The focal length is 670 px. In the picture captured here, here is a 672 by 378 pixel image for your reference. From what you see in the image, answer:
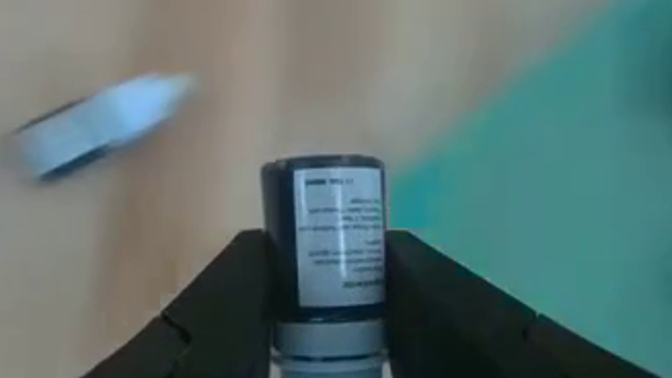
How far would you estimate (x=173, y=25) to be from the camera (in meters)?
0.205

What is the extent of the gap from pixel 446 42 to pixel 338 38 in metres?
0.039

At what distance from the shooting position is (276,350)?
99 millimetres

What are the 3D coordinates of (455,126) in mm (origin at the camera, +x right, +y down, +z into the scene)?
(40, -22, 231)

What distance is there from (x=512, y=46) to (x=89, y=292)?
164mm

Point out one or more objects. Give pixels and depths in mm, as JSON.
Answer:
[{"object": "small dark food coloring bottle", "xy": [321, 239], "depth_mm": 95}]

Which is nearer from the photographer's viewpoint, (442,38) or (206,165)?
(206,165)

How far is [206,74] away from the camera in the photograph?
0.681 feet

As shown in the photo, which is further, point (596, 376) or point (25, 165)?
point (25, 165)

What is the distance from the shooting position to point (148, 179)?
0.660 feet

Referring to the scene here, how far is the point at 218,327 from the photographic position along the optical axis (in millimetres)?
73

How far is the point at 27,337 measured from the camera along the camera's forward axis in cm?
18.9

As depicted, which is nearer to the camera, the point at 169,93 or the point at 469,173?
the point at 169,93

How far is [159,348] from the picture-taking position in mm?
67

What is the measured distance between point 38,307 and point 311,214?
0.131 m

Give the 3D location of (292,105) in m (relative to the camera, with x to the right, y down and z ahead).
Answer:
(-0.014, -0.027, 0.215)

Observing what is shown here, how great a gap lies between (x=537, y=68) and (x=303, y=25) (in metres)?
0.085

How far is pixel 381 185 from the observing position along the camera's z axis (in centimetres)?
9.9
